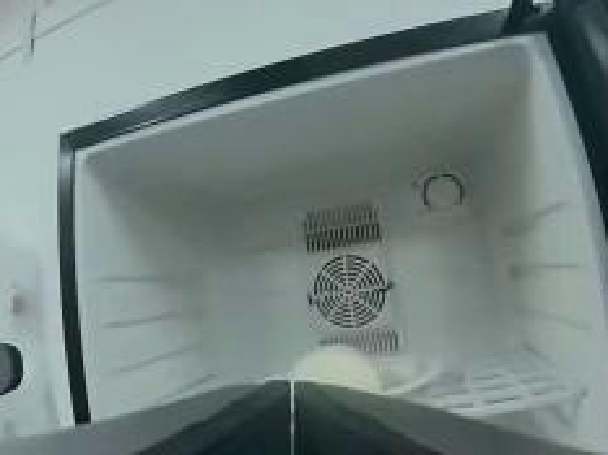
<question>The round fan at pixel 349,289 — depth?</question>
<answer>417 millimetres</answer>
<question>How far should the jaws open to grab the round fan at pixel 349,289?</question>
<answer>80 millimetres</answer>
